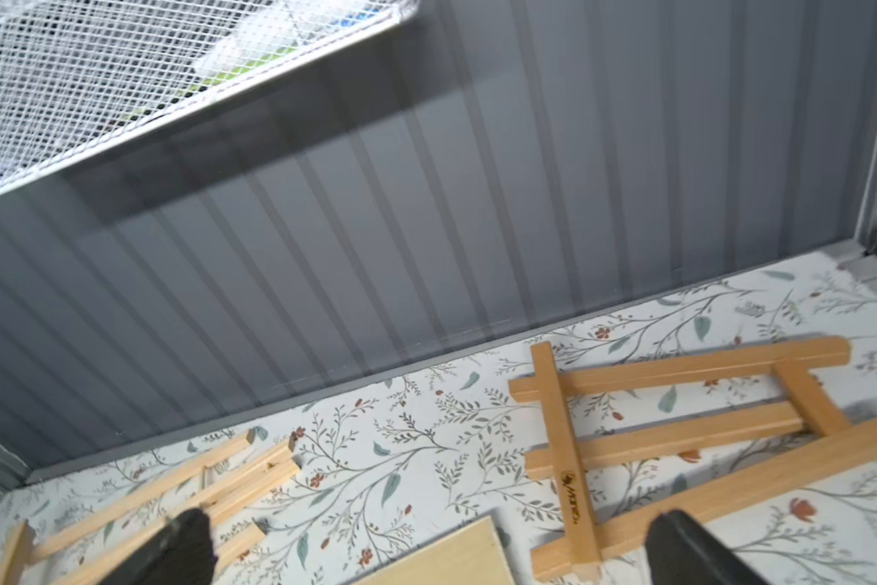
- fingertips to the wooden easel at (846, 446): 36.1 cm
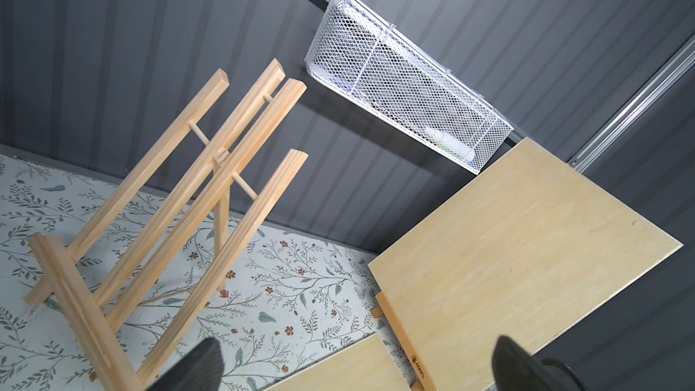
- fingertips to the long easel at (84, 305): 34.5 cm
